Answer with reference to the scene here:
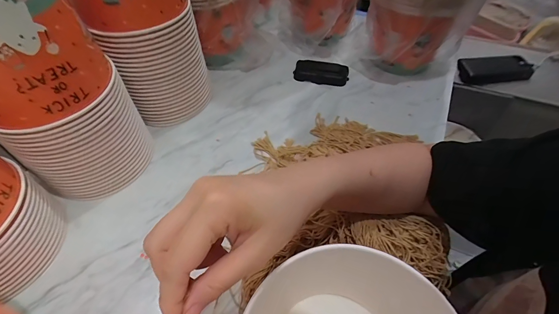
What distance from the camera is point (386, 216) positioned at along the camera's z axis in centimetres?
37.0

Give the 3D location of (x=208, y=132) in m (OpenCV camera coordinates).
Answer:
(-0.125, -0.043, 0.539)

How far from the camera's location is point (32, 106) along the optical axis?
0.33m

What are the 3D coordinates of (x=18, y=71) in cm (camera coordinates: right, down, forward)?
(-26.0, -8.5, 30.5)

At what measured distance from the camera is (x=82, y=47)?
0.35 m

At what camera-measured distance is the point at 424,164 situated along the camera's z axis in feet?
1.11

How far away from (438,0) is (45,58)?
0.54 m

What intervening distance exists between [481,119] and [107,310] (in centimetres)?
83.2

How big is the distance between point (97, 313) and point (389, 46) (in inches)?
24.14

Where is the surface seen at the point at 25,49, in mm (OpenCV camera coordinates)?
(-249, -105, 299)

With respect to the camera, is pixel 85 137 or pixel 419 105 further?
pixel 419 105

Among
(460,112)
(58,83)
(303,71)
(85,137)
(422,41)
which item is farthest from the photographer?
(460,112)

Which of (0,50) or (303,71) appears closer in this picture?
(0,50)

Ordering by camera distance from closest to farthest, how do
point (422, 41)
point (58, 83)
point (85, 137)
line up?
point (58, 83) < point (85, 137) < point (422, 41)

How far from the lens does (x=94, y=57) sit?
1.213ft

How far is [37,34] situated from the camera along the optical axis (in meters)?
0.30

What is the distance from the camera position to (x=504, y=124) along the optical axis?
28.91 inches

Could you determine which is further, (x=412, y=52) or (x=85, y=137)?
(x=412, y=52)

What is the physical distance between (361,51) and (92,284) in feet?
1.92

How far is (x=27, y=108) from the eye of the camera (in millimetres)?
328

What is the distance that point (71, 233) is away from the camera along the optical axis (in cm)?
42.3

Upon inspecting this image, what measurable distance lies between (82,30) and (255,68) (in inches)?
14.13

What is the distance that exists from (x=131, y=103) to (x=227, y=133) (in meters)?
0.16
